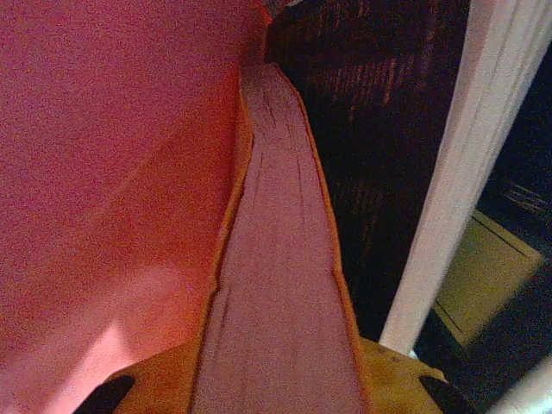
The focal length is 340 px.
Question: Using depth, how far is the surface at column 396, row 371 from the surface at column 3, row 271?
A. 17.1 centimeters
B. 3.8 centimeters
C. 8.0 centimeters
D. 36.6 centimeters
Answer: A

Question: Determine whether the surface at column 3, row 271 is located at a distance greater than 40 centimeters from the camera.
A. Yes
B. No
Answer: B

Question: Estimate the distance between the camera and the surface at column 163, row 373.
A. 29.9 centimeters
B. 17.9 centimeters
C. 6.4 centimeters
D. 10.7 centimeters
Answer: C

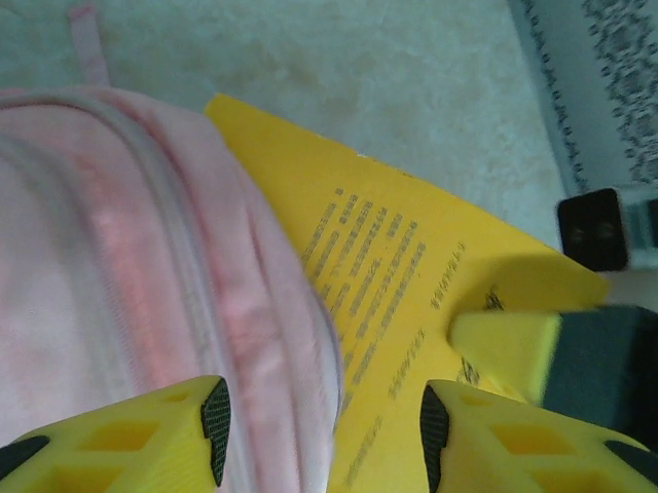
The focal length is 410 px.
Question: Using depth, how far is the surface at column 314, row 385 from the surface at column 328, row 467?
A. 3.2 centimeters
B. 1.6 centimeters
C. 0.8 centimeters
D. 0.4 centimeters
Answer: A

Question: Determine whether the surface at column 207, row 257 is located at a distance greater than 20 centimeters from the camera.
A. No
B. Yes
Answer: A

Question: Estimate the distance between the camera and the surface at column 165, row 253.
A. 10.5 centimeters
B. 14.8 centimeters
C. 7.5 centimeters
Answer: B

